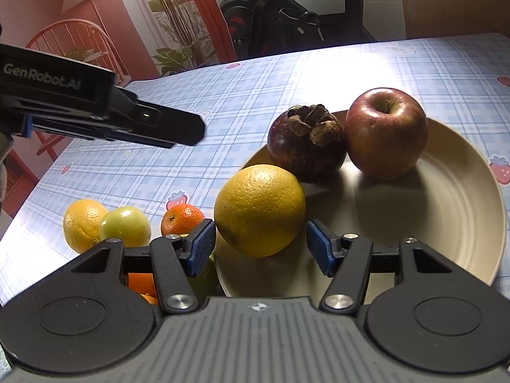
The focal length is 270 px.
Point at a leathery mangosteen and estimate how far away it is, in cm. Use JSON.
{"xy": [306, 145], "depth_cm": 17.1}
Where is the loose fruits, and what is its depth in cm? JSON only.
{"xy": [123, 226], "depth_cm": 17.6}
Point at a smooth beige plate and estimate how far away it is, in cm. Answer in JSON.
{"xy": [452, 208], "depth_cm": 13.5}
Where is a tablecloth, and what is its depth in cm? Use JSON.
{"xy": [333, 92], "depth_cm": 30.0}
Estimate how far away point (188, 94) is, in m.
0.431
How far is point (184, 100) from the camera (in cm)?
41.9
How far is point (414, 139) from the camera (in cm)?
14.4
